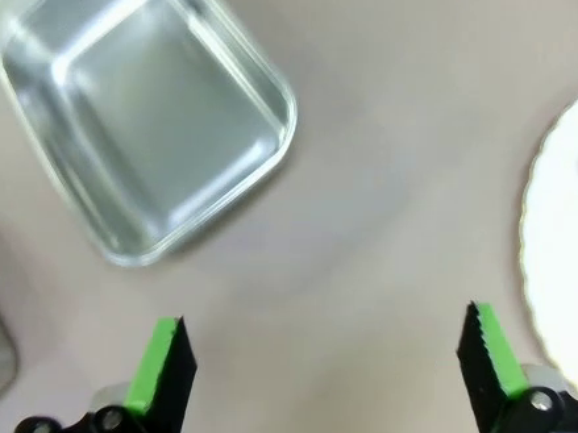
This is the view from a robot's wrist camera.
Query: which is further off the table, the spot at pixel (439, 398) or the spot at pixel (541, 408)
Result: It's the spot at pixel (541, 408).
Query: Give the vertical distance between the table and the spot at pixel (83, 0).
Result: Its height is 3.3 cm.
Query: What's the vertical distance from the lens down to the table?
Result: It's 28.2 cm up.
